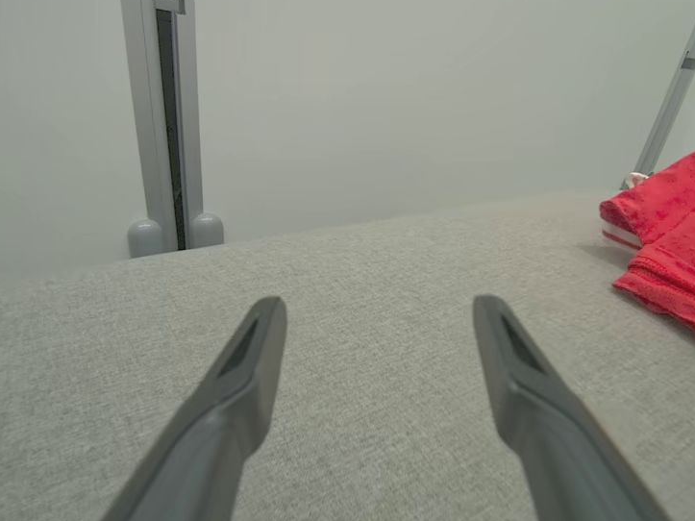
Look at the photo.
farther from camera: pixel (146, 86) or pixel (522, 508)?
pixel (146, 86)
Which sits in front relative to the camera, pixel (412, 122) or the grey upright post at (144, 86)?
the grey upright post at (144, 86)
Give me the range from the camera to pixel (282, 21).
55.6 centimeters
Depth reading at pixel (76, 238)?
56.6 centimeters
Give me the range from the camera to pixel (64, 236).
55.9 centimeters
